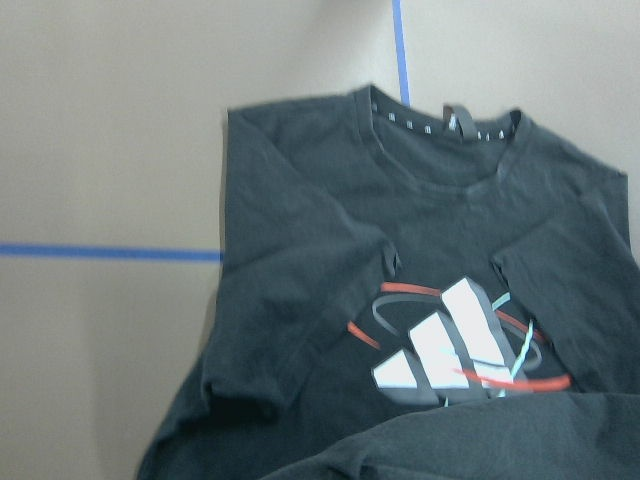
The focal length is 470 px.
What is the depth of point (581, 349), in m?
0.47
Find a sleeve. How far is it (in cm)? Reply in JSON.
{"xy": [305, 265], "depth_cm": 40.9}
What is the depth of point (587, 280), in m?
0.49
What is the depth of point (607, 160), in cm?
55.9
